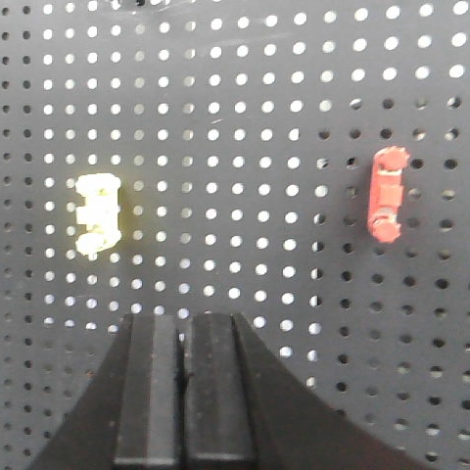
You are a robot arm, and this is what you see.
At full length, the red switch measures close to 5.1 cm.
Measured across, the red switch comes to 1.8 cm.
